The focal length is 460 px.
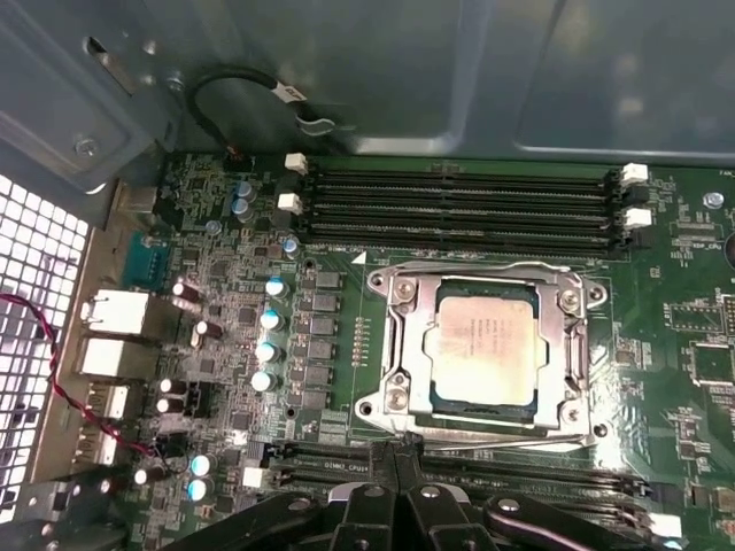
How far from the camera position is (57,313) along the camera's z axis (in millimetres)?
173

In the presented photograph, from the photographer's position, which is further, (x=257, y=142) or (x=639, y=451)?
(x=257, y=142)

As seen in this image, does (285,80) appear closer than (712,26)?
No

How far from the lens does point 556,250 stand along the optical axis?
0.201 metres

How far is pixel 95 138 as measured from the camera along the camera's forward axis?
160 mm

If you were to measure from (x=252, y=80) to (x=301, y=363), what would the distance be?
0.388 ft

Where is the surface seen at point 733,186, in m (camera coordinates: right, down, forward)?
(0.165, -0.043, 0.203)

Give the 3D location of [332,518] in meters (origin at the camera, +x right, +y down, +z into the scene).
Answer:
(-0.008, 0.056, 0.107)

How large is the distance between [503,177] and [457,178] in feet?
0.070

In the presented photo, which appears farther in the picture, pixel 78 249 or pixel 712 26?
pixel 78 249

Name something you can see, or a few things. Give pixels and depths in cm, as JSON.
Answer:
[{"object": "cpu", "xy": [481, 346], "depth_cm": 18.7}, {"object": "motherboard", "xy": [334, 346], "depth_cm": 19.9}]

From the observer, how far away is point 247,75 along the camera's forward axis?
17.4cm

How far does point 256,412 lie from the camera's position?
19.7 centimetres

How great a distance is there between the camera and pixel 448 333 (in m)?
0.190

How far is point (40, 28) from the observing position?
0.126 metres

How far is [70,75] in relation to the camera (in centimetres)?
14.0

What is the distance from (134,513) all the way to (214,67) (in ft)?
0.610

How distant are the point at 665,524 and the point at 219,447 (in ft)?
0.561
